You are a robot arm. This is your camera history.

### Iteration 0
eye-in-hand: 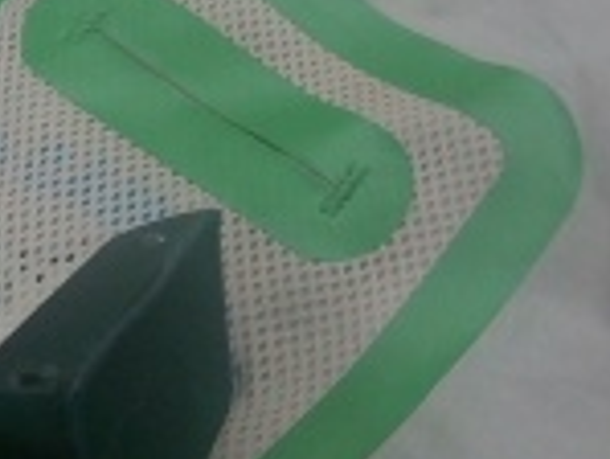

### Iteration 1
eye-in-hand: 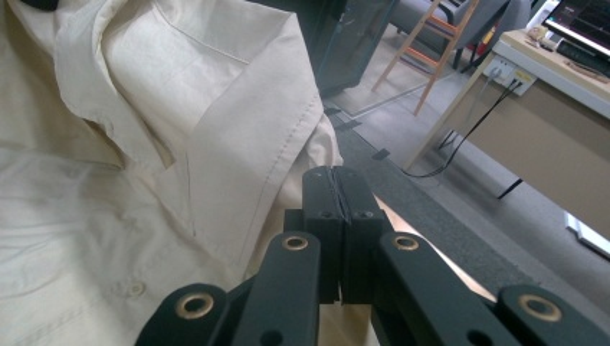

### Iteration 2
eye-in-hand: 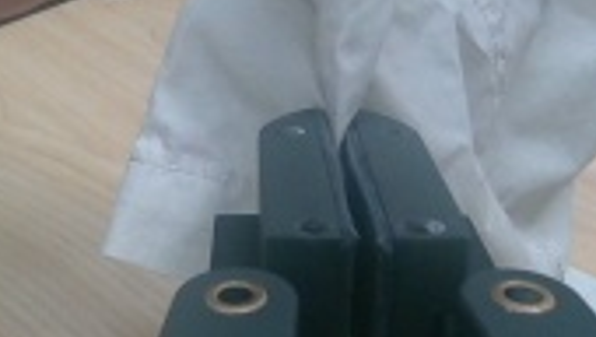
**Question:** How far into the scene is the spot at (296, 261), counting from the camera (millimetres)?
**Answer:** 79 millimetres

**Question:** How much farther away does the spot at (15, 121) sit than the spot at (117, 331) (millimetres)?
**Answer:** 99 millimetres

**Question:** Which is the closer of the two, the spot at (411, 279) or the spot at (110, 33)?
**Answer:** The spot at (411, 279)

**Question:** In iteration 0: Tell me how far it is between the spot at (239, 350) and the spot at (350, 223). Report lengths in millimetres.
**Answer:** 20 millimetres

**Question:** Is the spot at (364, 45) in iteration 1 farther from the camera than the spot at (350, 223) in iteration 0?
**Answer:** Yes

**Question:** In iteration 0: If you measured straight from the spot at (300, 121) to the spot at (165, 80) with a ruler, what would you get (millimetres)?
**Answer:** 20 millimetres

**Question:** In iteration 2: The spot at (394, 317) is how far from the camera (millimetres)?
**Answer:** 80 millimetres

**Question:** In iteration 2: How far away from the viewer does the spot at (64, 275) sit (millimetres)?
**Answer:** 283 millimetres

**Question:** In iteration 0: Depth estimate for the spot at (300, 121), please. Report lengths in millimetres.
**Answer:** 118 millimetres

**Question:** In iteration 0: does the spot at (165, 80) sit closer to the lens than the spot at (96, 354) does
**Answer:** No

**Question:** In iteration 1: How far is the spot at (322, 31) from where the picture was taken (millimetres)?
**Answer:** 1555 millimetres

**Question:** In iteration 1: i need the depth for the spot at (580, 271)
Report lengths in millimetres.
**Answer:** 1571 millimetres

